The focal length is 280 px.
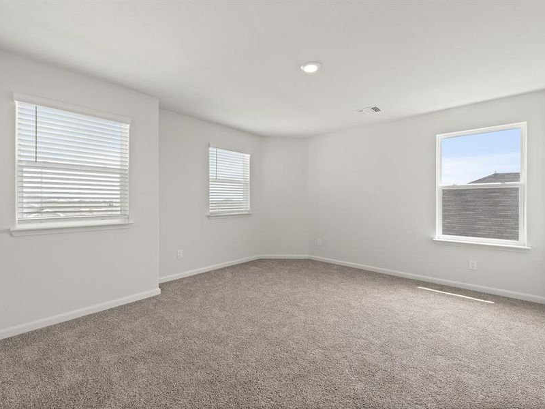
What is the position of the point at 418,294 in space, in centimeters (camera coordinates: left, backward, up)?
(-183, -351, -113)

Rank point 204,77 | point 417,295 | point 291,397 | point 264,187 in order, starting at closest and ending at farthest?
point 291,397 → point 204,77 → point 417,295 → point 264,187

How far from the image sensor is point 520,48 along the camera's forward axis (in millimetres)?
2350

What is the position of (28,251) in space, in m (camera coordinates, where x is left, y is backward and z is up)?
(2.21, -2.53, -0.43)

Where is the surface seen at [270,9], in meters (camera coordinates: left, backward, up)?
(0.02, -1.89, 1.31)

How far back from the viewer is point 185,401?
1.63 m

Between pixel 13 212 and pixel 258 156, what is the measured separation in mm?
3848

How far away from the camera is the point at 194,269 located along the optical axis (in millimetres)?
4420

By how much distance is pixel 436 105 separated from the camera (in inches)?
148

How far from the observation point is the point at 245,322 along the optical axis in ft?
8.90

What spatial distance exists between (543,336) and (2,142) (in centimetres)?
495

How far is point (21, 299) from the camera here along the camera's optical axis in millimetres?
2484

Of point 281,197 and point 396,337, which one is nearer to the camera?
point 396,337

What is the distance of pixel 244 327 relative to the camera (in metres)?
2.60

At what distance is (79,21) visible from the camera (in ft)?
6.61

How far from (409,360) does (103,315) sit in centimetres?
284

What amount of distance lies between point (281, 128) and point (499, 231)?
3.50 metres

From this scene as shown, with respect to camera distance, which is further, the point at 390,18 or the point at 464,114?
the point at 464,114

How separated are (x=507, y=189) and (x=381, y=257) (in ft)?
6.20

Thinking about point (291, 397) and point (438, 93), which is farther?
point (438, 93)

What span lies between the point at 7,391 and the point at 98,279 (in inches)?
52.0

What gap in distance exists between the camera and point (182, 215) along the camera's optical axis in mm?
4268

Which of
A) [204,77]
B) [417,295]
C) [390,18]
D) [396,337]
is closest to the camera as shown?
[390,18]
